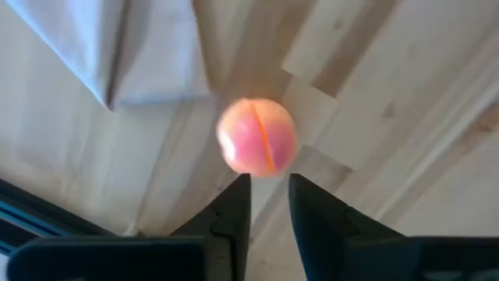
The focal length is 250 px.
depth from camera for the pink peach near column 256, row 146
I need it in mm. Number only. 156
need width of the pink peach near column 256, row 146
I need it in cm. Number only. 5.3
